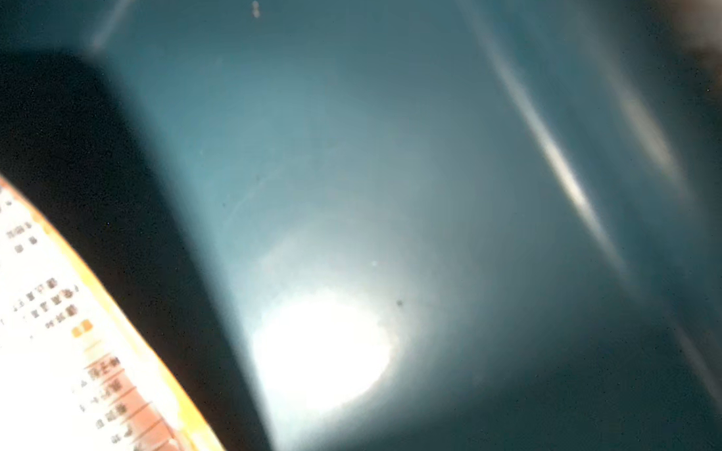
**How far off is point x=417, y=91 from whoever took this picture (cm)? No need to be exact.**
About 7 centimetres from the camera.

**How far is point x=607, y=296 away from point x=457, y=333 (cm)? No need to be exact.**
Roughly 2 centimetres in a straight line.

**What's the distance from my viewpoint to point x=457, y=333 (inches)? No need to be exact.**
Depth: 3 inches.

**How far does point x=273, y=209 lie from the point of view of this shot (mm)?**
The depth is 78 millimetres.

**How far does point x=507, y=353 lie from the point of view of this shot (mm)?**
73 millimetres, roughly.

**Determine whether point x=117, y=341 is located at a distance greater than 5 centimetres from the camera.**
Yes

